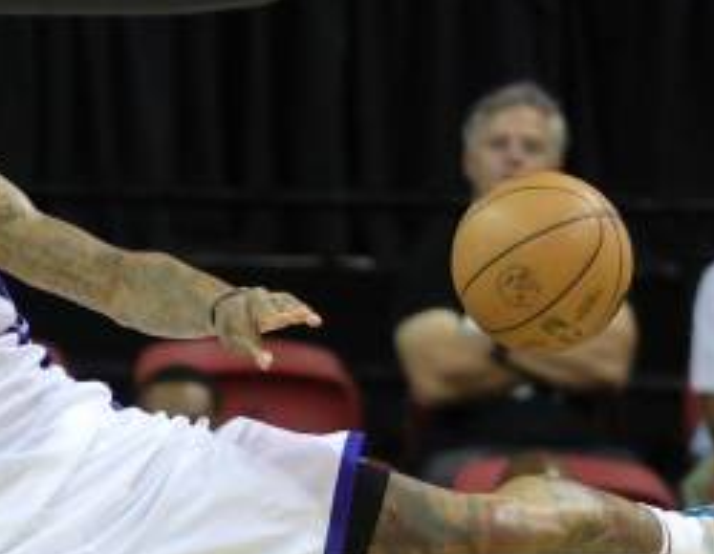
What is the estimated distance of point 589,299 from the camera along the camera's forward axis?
1091 cm

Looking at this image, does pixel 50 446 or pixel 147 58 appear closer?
pixel 50 446

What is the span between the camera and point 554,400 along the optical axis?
55.0 feet

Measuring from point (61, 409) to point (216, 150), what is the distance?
7577mm

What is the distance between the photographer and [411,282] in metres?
16.9

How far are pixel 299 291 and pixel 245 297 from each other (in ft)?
27.8

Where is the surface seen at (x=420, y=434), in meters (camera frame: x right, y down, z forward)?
(0.15, 0.38, 16.92)

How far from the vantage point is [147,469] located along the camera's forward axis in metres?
11.2

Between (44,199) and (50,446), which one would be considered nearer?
(50,446)

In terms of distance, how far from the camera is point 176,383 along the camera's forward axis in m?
16.4

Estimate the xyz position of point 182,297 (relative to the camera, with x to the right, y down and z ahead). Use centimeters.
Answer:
(-26, 3, 1050)

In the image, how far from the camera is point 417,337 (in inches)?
654

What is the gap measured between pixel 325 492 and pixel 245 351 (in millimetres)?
1030

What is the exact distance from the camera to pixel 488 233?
10.9 metres

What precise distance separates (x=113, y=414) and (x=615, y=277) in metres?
0.91

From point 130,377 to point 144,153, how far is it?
762 millimetres

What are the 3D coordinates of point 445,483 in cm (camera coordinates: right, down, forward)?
(21, 48, 1607)

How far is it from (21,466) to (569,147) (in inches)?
301

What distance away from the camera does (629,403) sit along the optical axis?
1850cm

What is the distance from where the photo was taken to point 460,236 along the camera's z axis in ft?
36.2

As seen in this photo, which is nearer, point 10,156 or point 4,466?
point 4,466
